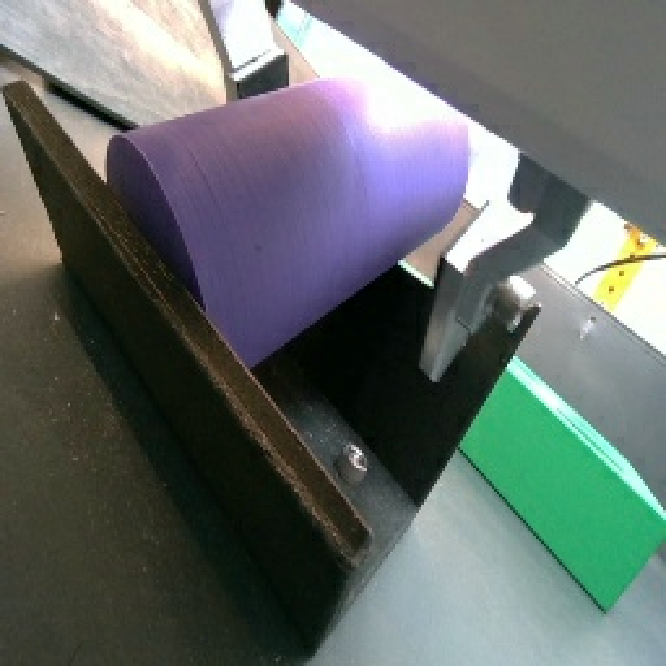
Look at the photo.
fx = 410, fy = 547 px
Estimate depth: the fixture at (183, 365). Give it in millimeters. Answer: Roughly 77 millimeters.
